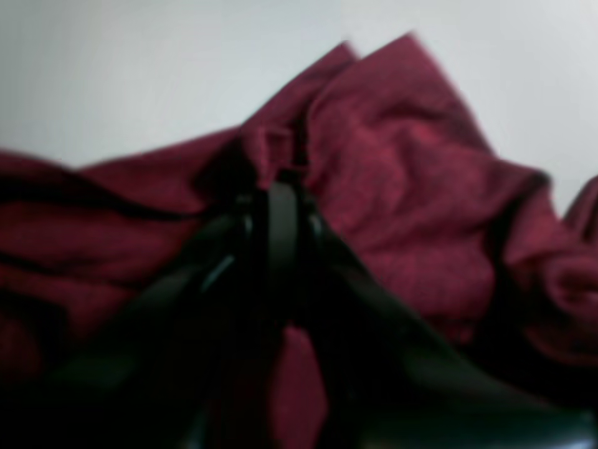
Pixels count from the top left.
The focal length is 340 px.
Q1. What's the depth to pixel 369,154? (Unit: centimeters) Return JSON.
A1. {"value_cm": 14.6}

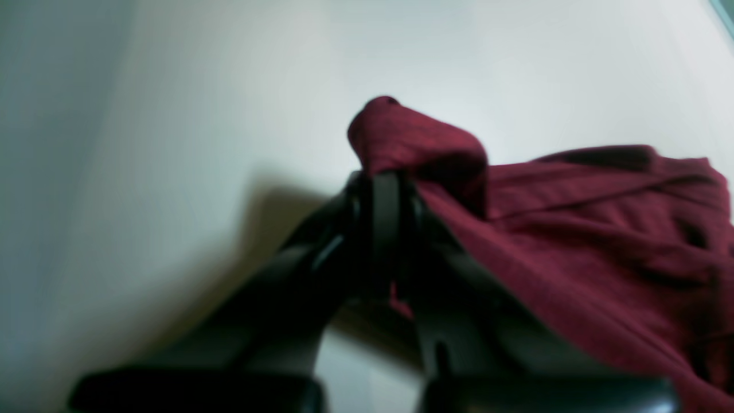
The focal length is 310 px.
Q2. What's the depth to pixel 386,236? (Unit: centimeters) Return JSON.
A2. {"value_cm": 9.8}

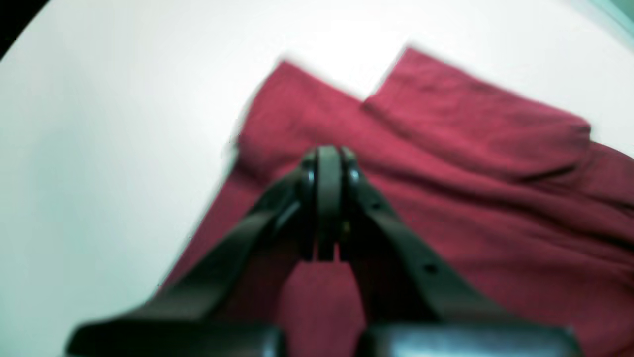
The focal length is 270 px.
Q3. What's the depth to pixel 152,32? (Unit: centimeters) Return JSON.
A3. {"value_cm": 22.5}

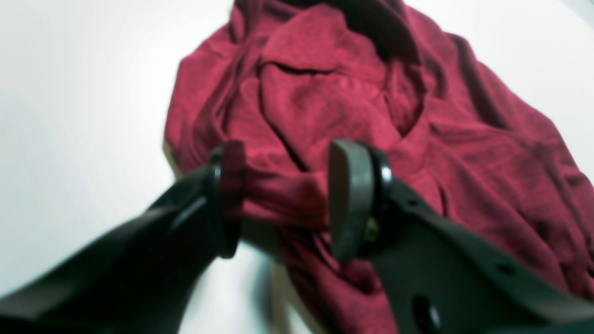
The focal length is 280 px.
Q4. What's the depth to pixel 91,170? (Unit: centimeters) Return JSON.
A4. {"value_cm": 14.3}

